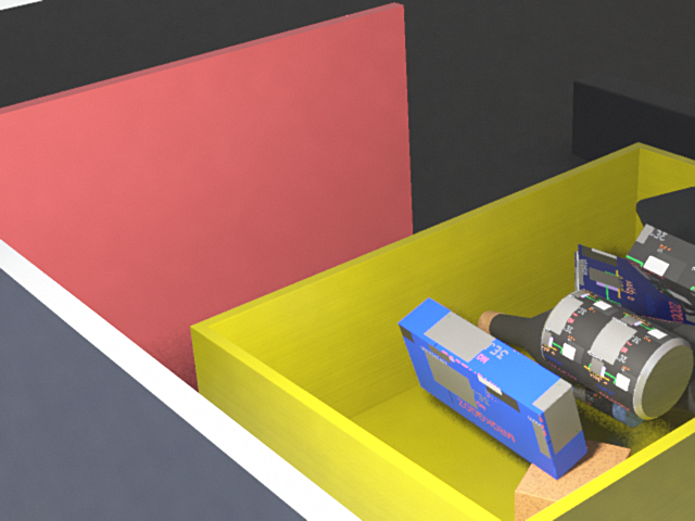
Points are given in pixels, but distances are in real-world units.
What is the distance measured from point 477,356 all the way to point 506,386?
0.046 m

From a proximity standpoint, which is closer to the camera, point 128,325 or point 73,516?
point 73,516

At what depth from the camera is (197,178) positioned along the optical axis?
161.4cm

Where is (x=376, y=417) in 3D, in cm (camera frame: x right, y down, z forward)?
(2.9, 15.8, 126.6)

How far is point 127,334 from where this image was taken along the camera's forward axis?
5.342 feet

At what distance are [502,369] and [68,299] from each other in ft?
1.244

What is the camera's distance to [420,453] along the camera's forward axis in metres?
1.207

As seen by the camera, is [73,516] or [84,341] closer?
[84,341]

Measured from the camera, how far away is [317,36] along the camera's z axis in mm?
1656

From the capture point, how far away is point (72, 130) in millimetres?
1483

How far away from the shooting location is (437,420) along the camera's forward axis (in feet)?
4.115

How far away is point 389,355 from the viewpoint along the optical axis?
1.271 meters

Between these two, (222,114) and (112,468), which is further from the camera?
(222,114)

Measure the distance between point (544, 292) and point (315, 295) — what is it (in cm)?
32.9

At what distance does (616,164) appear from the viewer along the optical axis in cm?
140.2

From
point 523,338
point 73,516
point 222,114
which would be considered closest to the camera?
point 73,516

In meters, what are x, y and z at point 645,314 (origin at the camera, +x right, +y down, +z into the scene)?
(0.282, 0.051, 1.193)

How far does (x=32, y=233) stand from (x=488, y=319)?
561 mm

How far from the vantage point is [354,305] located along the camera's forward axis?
1.217 meters

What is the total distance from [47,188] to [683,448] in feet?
2.802

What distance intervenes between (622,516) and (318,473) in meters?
0.246

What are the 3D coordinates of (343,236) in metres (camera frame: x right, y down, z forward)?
(-0.005, -0.035, 1.800)

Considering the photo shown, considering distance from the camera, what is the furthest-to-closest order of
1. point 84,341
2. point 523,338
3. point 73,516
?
point 523,338 > point 73,516 > point 84,341
